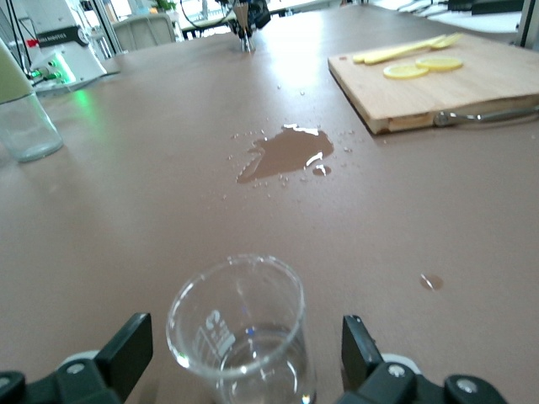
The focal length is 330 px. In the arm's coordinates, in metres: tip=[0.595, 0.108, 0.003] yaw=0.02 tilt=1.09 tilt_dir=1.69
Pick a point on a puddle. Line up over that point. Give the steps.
Puddle: at (298, 147)
Where the gripper would land: (254, 332)
Offset right in the picture ≈ 0.039 m
Offset up in the picture ≈ 0.218 m
Picture right, in the arm's axes = (cos(yaw), sin(yaw)) = (cos(0.02), sin(0.02)) = (1.000, 0.020)
Picture up, in the arm's axes = (-sin(yaw), cos(yaw)) = (-0.020, 1.000)
Move = offset right · picture right + offset up · picture up = 0.039 · (1.000, 0.020) + 0.218 · (-0.020, 1.000) = (0.035, 0.219) m
New position = tip + move = (0.595, 0.108) + (0.035, 0.219) = (0.630, 0.327) m
Length of the move = √(0.035² + 0.219²) = 0.222 m
Already lined up (within 0.02 m)? 0.222 ≥ 0.02, so no
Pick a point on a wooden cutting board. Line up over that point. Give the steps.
Wooden cutting board: at (497, 80)
Where the gripper would land: (254, 332)
Offset right in the picture ≈ 0.268 m
Offset up in the picture ≈ 0.268 m
Picture right, in the arm's axes = (cos(yaw), sin(yaw)) = (cos(0.02), sin(0.02)) = (1.000, 0.020)
Picture up, in the arm's axes = (-sin(yaw), cos(yaw)) = (-0.020, 1.000)
Move = offset right · picture right + offset up · picture up = 0.268 · (1.000, 0.020) + 0.268 · (-0.020, 1.000) = (0.263, 0.273) m
New position = tip + move = (0.595, 0.108) + (0.263, 0.273) = (0.858, 0.381) m
Length of the move = √(0.263² + 0.273²) = 0.379 m
Already lined up (within 0.02 m)? 0.379 ≥ 0.02, so no
